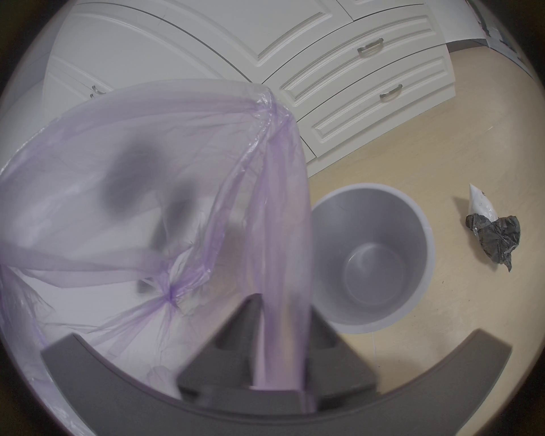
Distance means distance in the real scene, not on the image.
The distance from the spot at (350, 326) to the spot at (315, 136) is 59.9 cm.
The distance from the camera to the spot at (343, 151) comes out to 57.5 cm.
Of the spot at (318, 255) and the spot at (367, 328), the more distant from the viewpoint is the spot at (318, 255).
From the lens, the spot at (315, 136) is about 52.2 cm away.
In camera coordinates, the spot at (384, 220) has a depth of 24.6 cm.
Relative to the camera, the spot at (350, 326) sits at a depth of 14.0 cm.
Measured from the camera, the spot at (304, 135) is 52.2 cm away.
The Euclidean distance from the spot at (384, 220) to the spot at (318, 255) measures 15.6 cm.
